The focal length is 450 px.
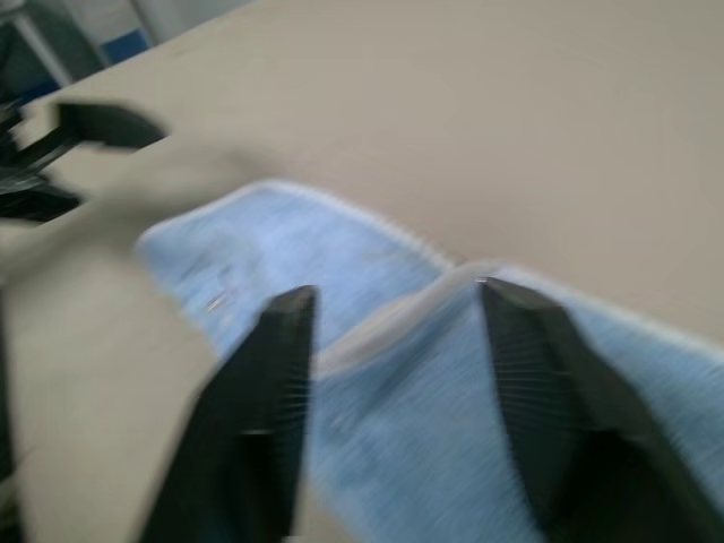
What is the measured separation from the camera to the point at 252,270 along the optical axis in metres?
0.244

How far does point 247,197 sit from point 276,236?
0.170 ft

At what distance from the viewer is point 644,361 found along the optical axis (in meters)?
0.154

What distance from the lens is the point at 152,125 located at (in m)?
0.252

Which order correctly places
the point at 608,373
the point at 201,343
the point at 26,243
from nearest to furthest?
the point at 608,373 → the point at 201,343 → the point at 26,243

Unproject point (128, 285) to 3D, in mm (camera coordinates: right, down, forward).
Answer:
(-141, 9, 274)

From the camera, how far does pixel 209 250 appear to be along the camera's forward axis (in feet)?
0.875

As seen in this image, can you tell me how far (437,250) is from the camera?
0.233m

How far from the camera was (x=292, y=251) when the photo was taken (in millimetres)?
246

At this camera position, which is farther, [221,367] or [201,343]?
[201,343]

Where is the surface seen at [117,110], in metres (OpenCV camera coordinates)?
(-0.141, -0.095, 0.260)

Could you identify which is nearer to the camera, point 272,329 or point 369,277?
point 272,329

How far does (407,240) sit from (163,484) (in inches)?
7.65

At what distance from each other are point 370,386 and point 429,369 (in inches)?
0.91

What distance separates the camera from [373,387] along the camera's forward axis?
6.58 inches

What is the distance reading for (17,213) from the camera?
0.722 feet

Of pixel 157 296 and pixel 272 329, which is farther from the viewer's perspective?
pixel 157 296

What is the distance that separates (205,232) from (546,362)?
248 mm

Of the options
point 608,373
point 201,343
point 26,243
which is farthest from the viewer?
point 26,243

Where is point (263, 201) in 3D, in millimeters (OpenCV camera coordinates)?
(-60, -45, 286)

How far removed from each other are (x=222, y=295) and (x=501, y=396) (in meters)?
0.181

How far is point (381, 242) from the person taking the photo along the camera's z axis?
0.791 ft

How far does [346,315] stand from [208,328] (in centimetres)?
7.5
